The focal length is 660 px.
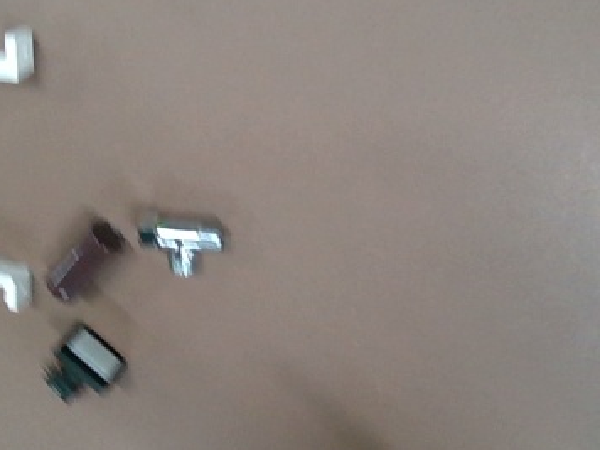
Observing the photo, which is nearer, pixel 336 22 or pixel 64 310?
pixel 336 22

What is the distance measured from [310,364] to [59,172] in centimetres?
23.3

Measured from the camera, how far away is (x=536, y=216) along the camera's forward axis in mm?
437

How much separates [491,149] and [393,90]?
0.074 m

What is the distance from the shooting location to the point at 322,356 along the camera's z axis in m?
0.491

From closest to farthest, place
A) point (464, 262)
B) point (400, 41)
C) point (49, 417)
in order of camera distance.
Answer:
point (400, 41) → point (464, 262) → point (49, 417)

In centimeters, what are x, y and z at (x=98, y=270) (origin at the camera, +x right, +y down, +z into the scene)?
(-14.6, 3.3, 46.6)

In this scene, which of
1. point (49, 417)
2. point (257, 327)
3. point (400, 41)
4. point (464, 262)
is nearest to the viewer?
point (400, 41)

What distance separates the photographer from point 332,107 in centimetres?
42.8

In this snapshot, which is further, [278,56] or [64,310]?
[64,310]

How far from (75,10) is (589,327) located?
40.9cm

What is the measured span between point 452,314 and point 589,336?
0.096 metres

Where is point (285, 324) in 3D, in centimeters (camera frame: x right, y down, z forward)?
(-1.1, 7.5, 48.5)

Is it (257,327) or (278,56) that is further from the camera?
(257,327)

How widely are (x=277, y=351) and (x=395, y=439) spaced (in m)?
0.119

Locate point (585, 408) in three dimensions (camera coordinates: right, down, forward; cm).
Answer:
(21.1, 13.6, 48.1)

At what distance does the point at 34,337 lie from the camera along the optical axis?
51.5cm

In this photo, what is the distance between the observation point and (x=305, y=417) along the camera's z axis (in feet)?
1.678

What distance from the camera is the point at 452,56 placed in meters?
0.409

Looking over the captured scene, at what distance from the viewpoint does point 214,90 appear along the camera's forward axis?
0.433 metres

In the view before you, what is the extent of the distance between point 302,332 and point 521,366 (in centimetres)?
16.2

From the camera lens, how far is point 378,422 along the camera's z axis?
505mm

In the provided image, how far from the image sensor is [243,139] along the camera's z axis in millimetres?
441
